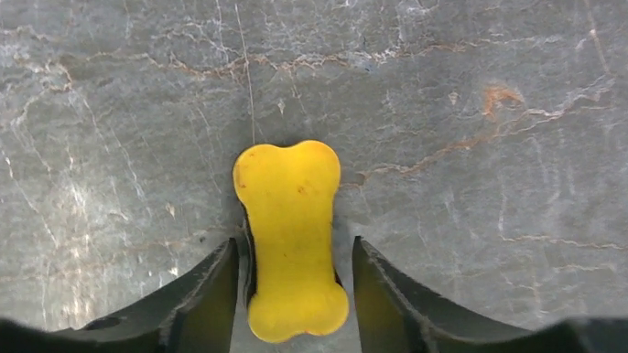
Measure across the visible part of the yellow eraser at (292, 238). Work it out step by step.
Real span ~ 6.6 cm
Edge pixels: (284, 148), (301, 333)
Apparent span = sqrt((301 - 284)**2 + (333 - 148)**2) = 186 px
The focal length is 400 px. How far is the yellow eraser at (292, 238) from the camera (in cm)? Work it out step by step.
Depth = focal length * real span / apparent span = 400 * 6.6 / 186 = 14.2 cm
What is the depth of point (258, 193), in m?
0.133
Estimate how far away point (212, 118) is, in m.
0.148
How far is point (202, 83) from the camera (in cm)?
14.6
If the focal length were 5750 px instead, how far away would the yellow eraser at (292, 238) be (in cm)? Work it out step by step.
Depth = focal length * real span / apparent span = 5750 * 6.6 / 186 = 204.0 cm
